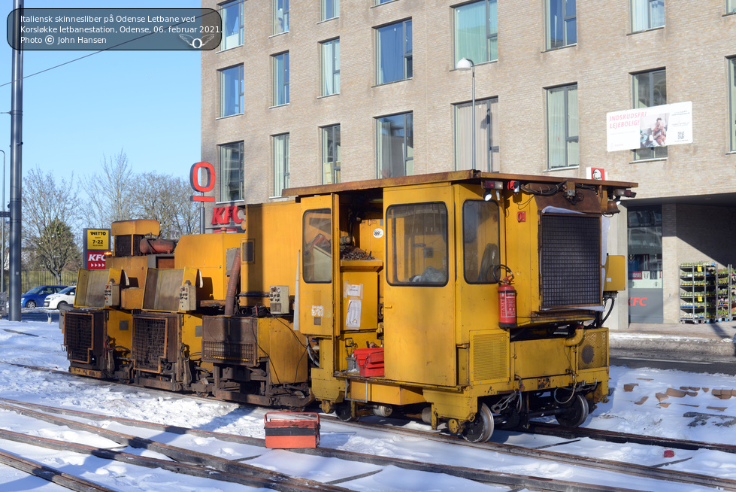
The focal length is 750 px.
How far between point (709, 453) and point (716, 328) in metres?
16.6

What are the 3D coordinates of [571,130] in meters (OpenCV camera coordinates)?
(6.74, -3.82, 24.82)

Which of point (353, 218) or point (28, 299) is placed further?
point (28, 299)

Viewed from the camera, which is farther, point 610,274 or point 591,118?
point 591,118

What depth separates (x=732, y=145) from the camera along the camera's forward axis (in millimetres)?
21475

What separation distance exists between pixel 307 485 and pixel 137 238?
9.52 metres

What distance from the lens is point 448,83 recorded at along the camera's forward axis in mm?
27271

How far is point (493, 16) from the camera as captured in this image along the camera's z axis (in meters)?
26.4

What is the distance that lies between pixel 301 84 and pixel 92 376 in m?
20.2

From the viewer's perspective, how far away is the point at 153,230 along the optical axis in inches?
586

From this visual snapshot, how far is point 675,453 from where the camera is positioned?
7.82 metres

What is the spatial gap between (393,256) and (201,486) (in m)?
3.30

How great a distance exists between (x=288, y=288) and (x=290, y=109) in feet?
76.8

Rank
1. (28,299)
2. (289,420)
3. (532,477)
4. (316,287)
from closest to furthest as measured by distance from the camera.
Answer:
1. (532,477)
2. (289,420)
3. (316,287)
4. (28,299)

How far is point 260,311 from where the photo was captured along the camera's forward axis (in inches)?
442

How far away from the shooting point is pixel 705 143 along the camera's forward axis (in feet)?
71.2

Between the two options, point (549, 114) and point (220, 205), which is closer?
point (549, 114)

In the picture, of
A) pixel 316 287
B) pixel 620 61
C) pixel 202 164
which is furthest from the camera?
pixel 202 164

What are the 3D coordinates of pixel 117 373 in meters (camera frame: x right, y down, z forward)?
(-4.75, 2.42, 14.25)

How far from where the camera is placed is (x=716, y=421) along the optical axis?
9.12 meters

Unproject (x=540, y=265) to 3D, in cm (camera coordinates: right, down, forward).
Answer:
(190, 22, 823)

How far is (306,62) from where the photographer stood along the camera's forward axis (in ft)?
106

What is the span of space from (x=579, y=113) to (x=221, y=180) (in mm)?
18392
